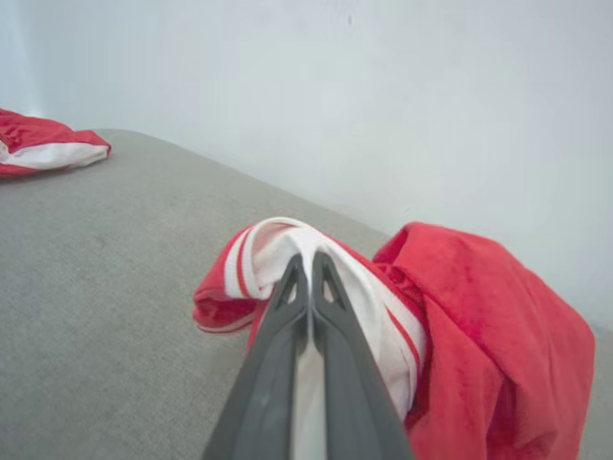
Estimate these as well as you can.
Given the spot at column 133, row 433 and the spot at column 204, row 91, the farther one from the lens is the spot at column 204, row 91.
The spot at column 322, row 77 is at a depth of 571 mm.
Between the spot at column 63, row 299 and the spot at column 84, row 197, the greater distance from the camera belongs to the spot at column 84, row 197.
